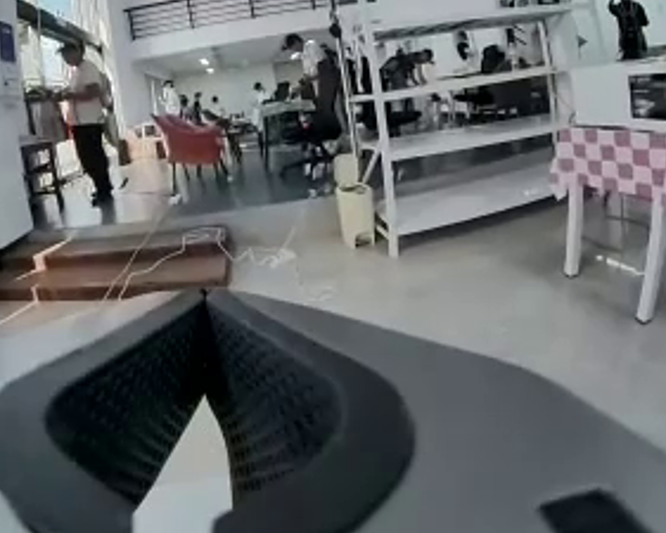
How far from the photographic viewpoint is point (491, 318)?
175.2cm

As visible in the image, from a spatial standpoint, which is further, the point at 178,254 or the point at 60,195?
the point at 60,195

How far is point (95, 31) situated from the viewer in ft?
10.565

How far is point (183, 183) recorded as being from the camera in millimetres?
3560

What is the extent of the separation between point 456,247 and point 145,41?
4.277 metres

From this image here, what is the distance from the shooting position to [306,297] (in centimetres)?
204.6

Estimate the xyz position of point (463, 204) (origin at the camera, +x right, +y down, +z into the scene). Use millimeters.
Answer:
(895, -376, 2528)

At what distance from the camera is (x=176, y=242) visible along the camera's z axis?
2334 mm

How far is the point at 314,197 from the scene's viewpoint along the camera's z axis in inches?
108.29

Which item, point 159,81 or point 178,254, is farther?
point 159,81

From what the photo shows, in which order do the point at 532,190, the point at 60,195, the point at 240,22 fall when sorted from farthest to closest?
1. the point at 240,22
2. the point at 60,195
3. the point at 532,190

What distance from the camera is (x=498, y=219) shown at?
271.2 cm

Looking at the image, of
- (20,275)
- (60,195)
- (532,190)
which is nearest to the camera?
(20,275)

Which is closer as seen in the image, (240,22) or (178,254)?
(178,254)

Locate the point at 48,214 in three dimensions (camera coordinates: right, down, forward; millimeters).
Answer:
(-2651, -307, 2723)

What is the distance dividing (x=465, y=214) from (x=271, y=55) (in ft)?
11.152

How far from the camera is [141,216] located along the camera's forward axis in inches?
103.71

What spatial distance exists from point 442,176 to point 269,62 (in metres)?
2.939

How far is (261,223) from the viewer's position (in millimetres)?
2653

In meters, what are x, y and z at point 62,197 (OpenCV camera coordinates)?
(-2.861, -0.552, 3.117)

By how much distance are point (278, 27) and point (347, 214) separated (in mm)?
3034

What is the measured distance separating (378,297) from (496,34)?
4654 mm

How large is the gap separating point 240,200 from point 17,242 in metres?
1.902
